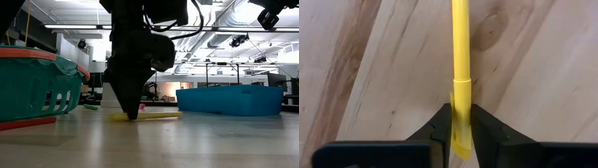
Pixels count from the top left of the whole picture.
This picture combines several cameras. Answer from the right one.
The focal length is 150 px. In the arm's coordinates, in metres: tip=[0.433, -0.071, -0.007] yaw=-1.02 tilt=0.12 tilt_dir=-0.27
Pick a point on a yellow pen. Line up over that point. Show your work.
Yellow pen: pixel (460, 56)
Spot straight below the gripper: (463, 111)
Error right in the picture ≈ -0.003 m
Error up in the picture ≈ 0.041 m
Picture right, in the arm's axes = (cos(yaw), sin(yaw)) = (cos(-1.02), sin(-1.02)) = (0.523, -0.852)
Picture up, in the arm's axes = (-sin(yaw), cos(yaw)) = (0.852, 0.523)
Move = error right · picture right + error up · picture up = -0.003 · (0.523, -0.852) + 0.041 · (0.852, 0.523) = (0.033, 0.024) m
New position = tip + move = (0.433, -0.071) + (0.033, 0.024) = (0.466, -0.047) m
Length of the move = √(0.033² + 0.024²) = 0.041 m
Lined up before the move (within 0.02 m)? 0.041 ≥ 0.02, so no
